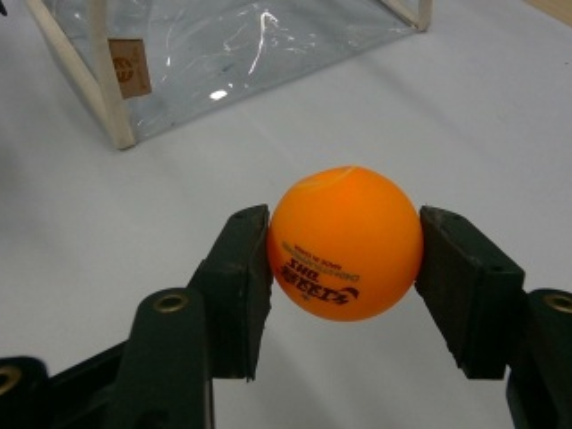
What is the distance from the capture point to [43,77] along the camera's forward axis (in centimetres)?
27.0

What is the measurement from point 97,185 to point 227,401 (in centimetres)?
13.6

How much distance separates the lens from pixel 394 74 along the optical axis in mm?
272

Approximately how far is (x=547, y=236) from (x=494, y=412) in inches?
3.86

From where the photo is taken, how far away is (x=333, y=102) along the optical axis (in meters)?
0.26

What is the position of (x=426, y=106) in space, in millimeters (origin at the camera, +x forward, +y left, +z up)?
(254, -94, 72)

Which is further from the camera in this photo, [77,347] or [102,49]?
[102,49]

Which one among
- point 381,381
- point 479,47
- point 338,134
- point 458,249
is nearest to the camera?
point 458,249

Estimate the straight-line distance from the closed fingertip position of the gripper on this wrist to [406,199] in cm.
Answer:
3.1

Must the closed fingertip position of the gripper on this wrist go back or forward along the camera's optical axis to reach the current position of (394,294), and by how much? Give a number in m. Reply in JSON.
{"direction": "back", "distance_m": 0.034}

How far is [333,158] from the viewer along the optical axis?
228 mm

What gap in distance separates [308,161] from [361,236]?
159 mm

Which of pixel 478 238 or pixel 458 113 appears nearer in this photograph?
pixel 478 238

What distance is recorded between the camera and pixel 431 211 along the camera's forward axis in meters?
0.09

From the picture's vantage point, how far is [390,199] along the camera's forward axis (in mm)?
78

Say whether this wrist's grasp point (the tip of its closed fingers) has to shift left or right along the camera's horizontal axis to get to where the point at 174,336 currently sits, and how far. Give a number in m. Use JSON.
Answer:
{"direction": "left", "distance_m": 0.033}

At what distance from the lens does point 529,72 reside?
0.27 metres

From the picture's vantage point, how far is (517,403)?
64mm

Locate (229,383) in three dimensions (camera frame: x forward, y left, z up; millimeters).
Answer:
(161, 23, -69)

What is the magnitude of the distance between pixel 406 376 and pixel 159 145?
0.18 metres

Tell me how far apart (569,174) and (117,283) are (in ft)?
0.84

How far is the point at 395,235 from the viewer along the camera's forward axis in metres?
0.07

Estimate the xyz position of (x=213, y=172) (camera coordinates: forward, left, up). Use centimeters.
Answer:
(22.3, 4.0, 2.4)

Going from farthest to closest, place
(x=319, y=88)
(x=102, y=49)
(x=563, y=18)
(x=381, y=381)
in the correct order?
(x=563, y=18), (x=319, y=88), (x=102, y=49), (x=381, y=381)

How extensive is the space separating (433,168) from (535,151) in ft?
0.23

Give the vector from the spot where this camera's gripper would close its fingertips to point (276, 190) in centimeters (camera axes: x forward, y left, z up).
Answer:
(10.4, 2.2, 2.0)

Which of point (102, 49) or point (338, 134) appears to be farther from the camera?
point (338, 134)
